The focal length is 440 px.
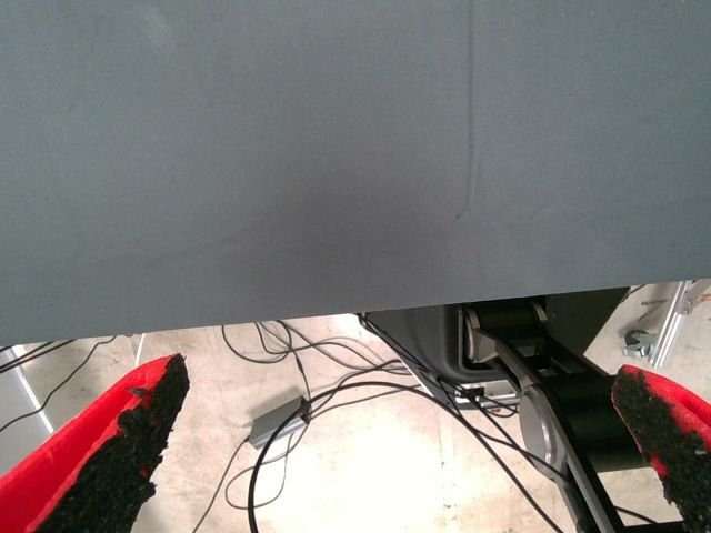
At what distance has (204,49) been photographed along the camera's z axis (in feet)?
0.772

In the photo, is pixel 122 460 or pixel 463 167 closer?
pixel 122 460

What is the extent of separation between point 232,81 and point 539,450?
1.926 feet

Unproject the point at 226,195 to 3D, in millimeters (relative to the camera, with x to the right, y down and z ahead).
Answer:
(-85, -48, 270)

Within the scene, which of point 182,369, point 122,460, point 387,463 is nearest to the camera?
point 122,460

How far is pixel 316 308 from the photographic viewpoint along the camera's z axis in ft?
1.003

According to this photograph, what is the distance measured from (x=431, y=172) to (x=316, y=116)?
0.078m

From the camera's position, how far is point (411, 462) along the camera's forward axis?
139.6 cm

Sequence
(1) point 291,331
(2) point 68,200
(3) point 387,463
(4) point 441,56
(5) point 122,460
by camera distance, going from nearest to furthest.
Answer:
(5) point 122,460, (4) point 441,56, (2) point 68,200, (1) point 291,331, (3) point 387,463

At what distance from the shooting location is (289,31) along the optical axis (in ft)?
0.768

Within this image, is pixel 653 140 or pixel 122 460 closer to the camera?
pixel 122 460

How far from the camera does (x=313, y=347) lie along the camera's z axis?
1207 mm

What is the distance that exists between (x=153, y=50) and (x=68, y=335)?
20.4cm

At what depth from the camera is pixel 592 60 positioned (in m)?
0.248

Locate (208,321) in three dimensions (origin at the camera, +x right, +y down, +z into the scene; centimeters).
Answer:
(-10.9, 3.5, 30.6)

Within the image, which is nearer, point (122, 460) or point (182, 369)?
point (122, 460)

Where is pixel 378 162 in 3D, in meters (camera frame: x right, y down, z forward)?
(0.010, -0.067, 0.267)

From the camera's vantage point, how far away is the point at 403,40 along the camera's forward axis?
0.238 meters

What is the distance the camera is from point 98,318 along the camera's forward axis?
11.82 inches

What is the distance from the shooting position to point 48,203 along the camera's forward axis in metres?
0.266

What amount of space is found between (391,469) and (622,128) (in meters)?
1.353

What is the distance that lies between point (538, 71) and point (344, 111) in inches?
4.49

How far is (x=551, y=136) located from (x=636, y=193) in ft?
0.244
